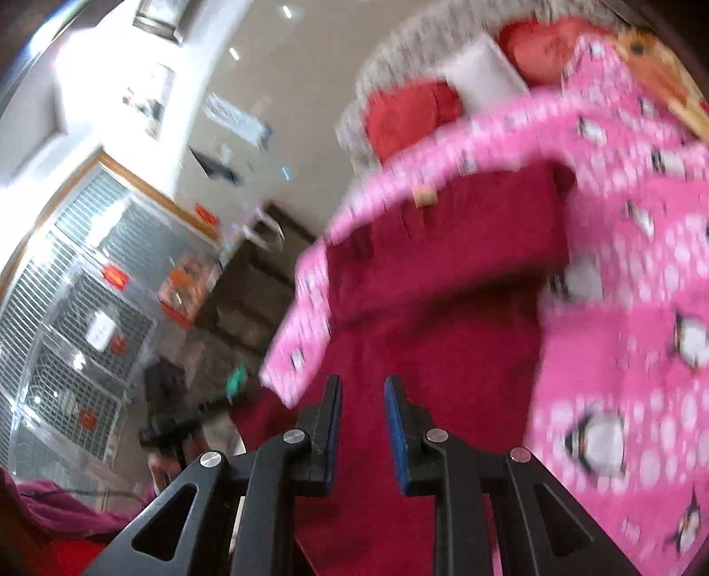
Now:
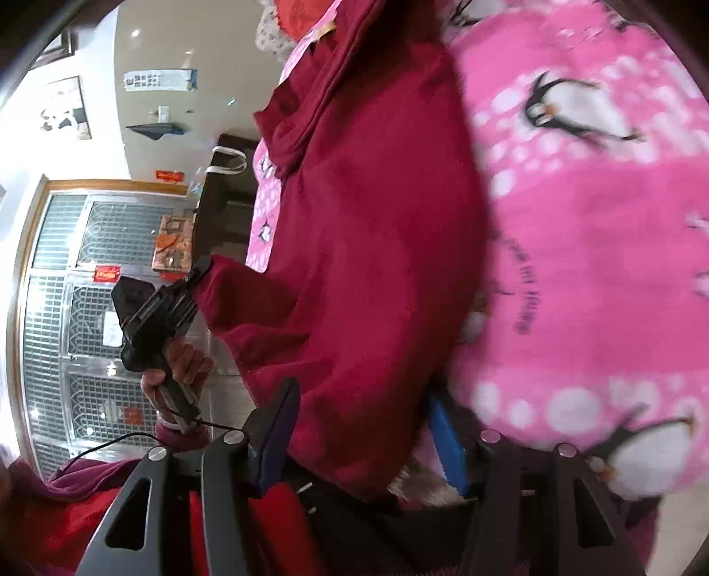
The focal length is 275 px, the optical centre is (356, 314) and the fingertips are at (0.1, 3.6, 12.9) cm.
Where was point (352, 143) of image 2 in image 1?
[426, 357]
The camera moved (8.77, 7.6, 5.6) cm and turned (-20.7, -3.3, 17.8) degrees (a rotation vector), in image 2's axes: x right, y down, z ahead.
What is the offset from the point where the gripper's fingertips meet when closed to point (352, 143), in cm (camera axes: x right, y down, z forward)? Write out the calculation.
Same point in image 1: (426, 357)
Lens distortion: too large to triangulate
Depth ≈ 19.5 cm
Right of the camera ≈ -0.3 cm
Down from the camera ≈ -14.2 cm
From the fingertips = (right, down, depth) - fingertips = (-0.3, -14.2, 19.5) - (0.1, 3.6, 12.9) = (-0.4, -17.8, 6.6) cm
Between the fingers? no
